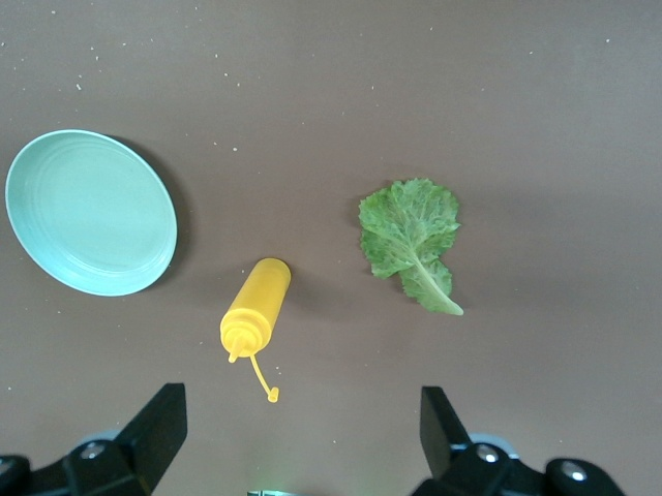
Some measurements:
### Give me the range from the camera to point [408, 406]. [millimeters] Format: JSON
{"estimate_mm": 561}

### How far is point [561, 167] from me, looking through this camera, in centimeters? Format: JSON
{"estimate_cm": 43.5}

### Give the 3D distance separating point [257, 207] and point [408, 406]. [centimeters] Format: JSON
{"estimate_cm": 34.5}

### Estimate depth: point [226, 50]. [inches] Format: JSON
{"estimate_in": 16.2}

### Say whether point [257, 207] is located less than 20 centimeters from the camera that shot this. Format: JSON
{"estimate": false}

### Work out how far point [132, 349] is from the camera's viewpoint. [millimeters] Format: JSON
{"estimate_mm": 551}

